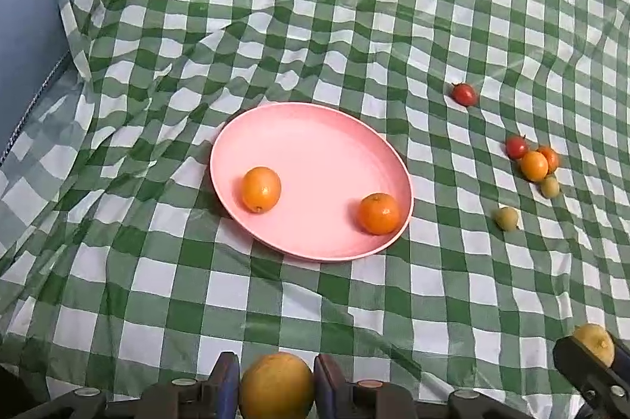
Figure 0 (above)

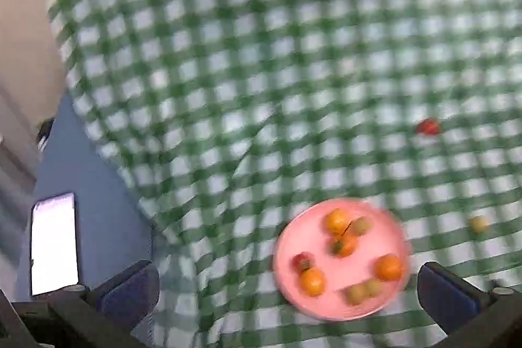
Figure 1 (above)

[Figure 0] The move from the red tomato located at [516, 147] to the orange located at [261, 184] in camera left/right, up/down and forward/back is 13in to the left, 3in down and 5in back.
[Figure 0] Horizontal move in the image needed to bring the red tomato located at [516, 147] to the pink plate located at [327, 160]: left.
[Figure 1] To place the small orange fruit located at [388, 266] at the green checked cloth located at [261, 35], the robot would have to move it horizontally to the left in the image.
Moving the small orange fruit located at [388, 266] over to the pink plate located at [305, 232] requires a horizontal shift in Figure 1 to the left.
